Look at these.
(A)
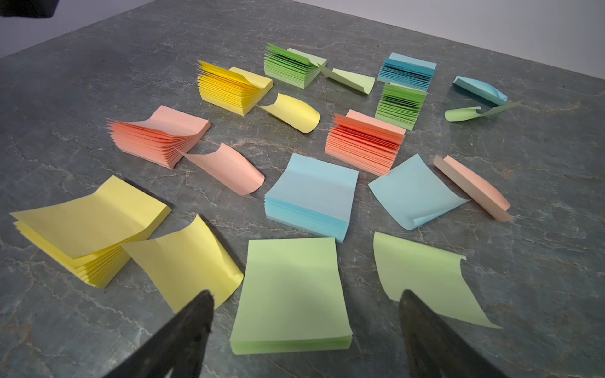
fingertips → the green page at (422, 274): 0.130 m
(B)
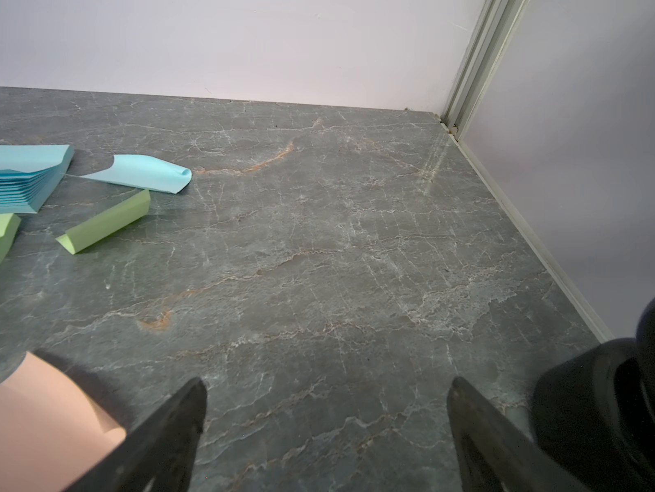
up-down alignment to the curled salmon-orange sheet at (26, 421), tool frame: Down 0.049 m
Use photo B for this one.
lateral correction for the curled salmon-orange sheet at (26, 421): Left
